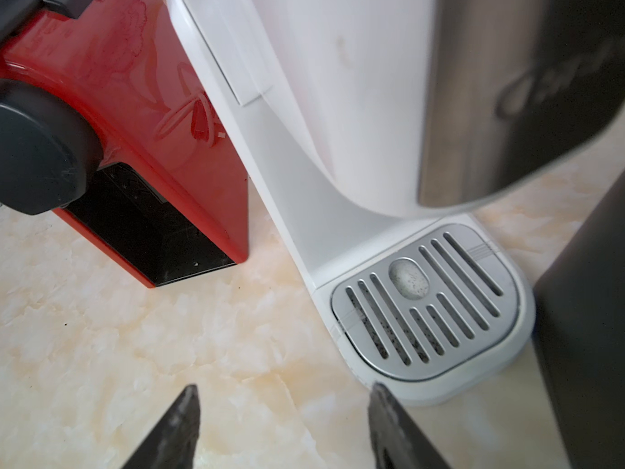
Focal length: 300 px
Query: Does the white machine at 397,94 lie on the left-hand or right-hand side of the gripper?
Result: Right.
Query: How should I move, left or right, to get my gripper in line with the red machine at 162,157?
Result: Left.
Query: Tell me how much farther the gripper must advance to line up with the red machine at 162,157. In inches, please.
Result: Around 5.5 in.
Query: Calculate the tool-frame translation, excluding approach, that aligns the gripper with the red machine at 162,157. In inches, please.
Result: Left 3.3 in, up 1.5 in.
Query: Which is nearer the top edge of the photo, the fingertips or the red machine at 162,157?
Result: The red machine at 162,157.
